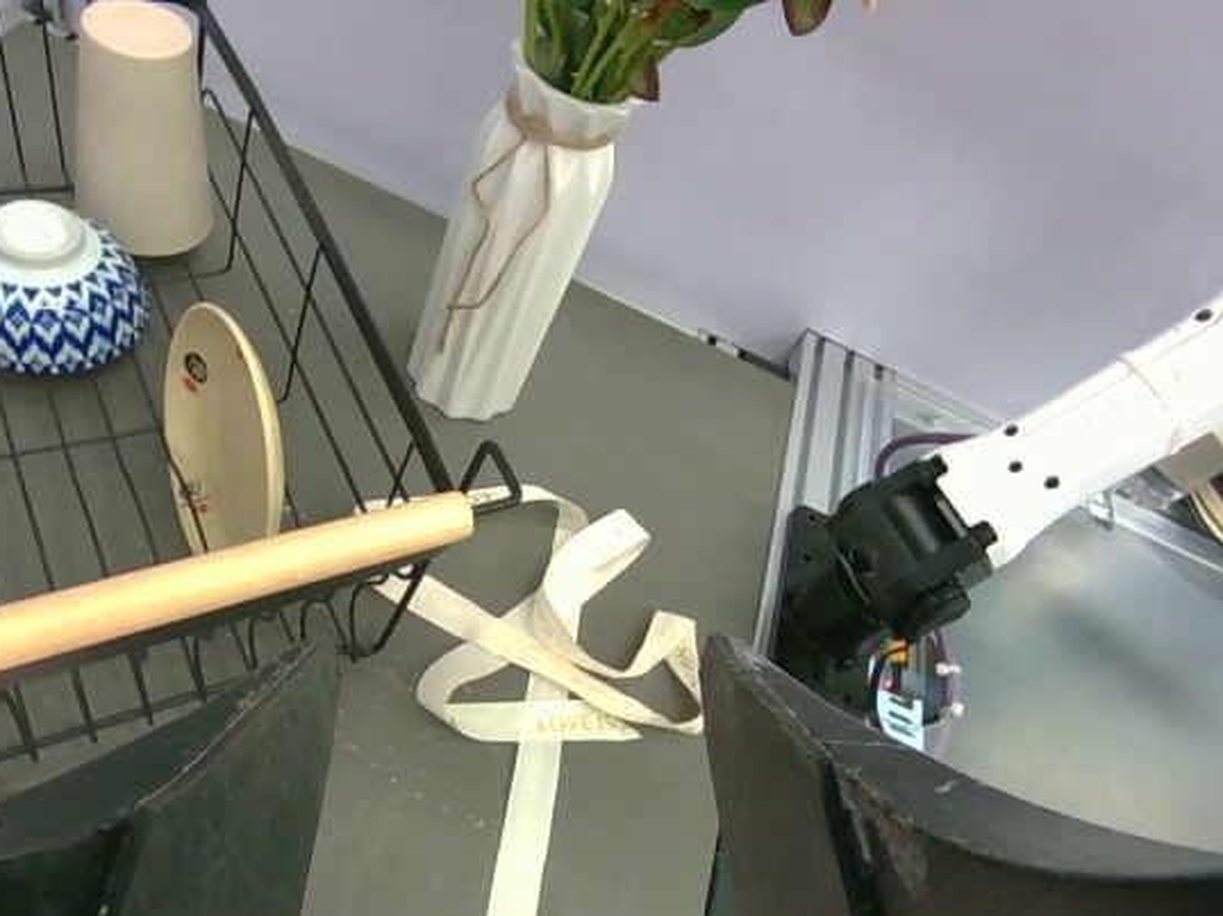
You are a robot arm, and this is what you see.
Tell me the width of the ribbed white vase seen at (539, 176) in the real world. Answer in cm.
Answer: Best guess: 7.5 centimetres.
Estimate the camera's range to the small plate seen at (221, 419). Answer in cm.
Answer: Around 48.3 centimetres.
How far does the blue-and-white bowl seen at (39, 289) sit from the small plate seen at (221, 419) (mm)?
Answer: 131 millimetres or so.
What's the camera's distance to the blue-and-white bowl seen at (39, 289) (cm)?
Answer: 49.4 centimetres.
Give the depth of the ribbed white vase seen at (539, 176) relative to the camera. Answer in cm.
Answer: Around 46.6 centimetres.
